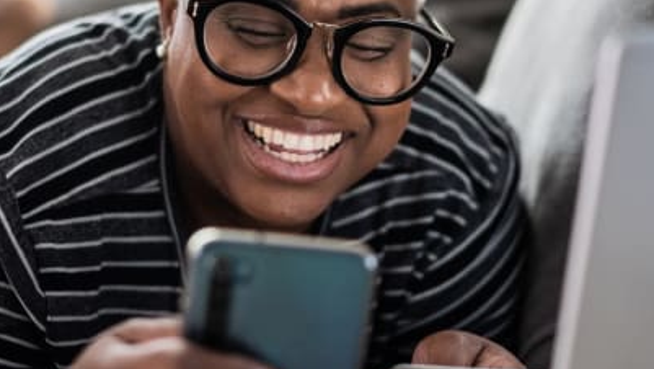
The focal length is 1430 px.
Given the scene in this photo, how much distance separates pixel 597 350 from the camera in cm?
65

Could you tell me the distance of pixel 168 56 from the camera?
113cm

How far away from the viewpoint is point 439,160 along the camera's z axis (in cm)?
130

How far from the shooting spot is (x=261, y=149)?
108 cm

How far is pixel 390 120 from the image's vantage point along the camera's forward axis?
1.11 metres

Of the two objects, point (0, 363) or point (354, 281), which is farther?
point (0, 363)

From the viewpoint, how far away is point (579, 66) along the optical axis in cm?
128

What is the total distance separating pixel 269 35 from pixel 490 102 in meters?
0.59

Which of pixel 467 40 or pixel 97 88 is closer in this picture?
pixel 97 88

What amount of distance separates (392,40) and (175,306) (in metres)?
0.27

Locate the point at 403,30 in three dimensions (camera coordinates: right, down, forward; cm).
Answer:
(6, -11, 107)

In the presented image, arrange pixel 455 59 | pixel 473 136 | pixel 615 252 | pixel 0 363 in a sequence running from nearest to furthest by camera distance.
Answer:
pixel 615 252 < pixel 0 363 < pixel 473 136 < pixel 455 59

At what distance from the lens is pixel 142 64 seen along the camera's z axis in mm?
1203

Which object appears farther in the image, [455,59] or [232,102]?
[455,59]

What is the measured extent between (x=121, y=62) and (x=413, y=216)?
0.29 meters

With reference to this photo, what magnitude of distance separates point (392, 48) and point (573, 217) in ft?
0.87

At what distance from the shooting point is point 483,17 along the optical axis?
1.81m

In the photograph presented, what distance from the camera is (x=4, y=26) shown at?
209 cm

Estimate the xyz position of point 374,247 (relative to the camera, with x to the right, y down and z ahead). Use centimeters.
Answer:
(4, 5, 125)

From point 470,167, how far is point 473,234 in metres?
0.07

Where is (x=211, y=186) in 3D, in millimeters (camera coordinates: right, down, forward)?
(-94, 2, 1162)

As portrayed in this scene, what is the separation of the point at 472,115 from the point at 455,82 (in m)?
0.04

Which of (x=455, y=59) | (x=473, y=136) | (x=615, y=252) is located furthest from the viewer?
(x=455, y=59)
